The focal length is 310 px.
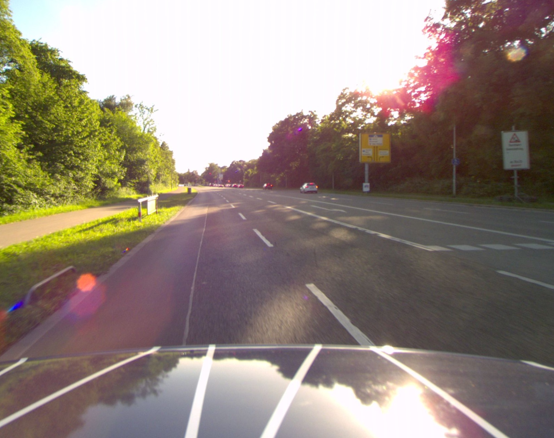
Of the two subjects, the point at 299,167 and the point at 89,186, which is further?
the point at 299,167

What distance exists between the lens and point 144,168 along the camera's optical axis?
111 feet

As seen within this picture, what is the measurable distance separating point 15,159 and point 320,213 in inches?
560

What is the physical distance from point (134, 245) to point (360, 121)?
4710 cm

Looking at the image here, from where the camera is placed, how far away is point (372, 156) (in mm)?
34925

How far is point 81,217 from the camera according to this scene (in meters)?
14.0

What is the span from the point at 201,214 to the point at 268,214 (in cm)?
365

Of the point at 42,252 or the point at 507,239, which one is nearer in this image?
the point at 42,252

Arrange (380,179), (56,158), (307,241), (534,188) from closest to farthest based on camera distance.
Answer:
(307,241) → (56,158) → (534,188) → (380,179)

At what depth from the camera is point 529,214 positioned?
16316 mm

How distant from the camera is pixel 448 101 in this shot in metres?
25.0

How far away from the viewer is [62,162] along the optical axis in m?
16.0

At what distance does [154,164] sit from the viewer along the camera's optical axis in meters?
37.6

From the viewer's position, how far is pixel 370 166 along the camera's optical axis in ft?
139

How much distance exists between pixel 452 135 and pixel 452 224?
22.5 meters

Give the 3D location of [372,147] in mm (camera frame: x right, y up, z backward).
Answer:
(9397, 7539, -34826)

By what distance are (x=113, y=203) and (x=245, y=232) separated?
638 inches

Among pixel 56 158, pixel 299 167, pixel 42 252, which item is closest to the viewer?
pixel 42 252

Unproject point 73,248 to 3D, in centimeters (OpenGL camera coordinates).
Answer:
(-530, -80, -736)

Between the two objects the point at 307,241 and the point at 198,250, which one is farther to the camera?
the point at 307,241

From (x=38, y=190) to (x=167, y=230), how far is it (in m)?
6.43

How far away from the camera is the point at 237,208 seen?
68.0 ft

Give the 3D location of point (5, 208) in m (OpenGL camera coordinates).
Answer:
(-10.77, 0.31, -10.55)
